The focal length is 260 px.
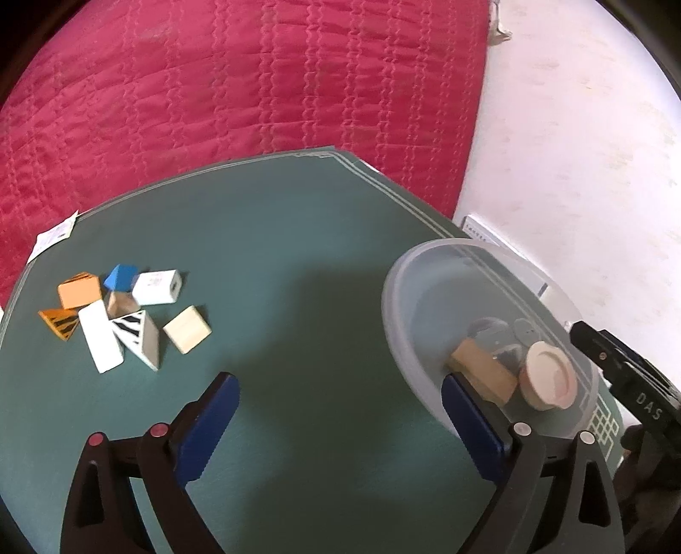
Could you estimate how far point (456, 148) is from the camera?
70.8 centimetres

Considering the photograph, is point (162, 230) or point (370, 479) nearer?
point (370, 479)

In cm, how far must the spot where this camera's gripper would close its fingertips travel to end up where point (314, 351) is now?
6.9

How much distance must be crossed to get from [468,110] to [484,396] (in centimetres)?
87.4

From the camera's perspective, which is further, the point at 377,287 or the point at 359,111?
the point at 359,111

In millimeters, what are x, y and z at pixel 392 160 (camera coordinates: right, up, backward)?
(142, 387, -658)

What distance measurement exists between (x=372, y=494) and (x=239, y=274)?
0.22m

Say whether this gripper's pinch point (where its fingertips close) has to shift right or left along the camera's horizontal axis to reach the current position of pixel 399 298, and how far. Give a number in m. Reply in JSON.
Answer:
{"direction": "right", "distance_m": 0.044}

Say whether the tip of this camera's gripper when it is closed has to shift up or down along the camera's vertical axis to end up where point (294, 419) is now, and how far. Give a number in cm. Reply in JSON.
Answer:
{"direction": "down", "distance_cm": 4.5}

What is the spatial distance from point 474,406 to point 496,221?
0.91 metres

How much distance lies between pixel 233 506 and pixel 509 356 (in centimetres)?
24.4

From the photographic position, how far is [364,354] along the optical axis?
0.648ft

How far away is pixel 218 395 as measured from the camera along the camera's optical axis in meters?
0.09

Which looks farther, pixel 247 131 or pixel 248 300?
pixel 247 131

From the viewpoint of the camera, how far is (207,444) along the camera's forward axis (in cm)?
7.3

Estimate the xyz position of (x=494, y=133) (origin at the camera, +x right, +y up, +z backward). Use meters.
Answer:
(0.511, 0.553, -0.639)

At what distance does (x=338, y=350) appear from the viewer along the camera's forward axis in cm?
19.8

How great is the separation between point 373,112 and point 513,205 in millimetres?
531

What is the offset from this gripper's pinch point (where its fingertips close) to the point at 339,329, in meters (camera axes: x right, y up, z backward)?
(-0.002, 0.010, -0.082)

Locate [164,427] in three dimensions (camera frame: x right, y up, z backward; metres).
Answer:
(-0.058, -0.042, -0.064)

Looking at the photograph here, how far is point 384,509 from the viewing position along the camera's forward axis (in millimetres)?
119

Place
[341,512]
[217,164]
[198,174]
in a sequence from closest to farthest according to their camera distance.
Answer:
[341,512], [198,174], [217,164]

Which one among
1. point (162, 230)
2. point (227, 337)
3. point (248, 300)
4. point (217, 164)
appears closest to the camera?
point (227, 337)

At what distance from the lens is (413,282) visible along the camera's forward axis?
0.23 metres

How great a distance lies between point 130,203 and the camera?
0.36 meters

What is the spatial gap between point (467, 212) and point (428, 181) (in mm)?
245

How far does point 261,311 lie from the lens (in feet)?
0.71
